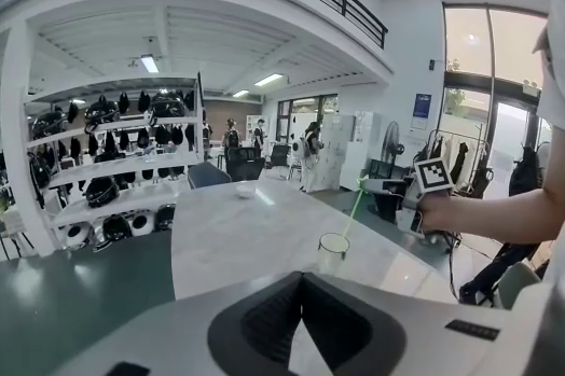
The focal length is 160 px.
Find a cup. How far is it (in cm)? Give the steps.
Location: (333, 247)
Edges: (318, 251), (345, 256)
Size in the image = sqrt((345 - 318)^2 + (256 - 251)^2) = 27 px
Actual size ≈ 6.5 cm
Distance = focal length * actual size / size in the image = 160 * 6.5 / 27 = 38.5 cm
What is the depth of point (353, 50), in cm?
195.8
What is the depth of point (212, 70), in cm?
321.0
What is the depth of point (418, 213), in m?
0.280
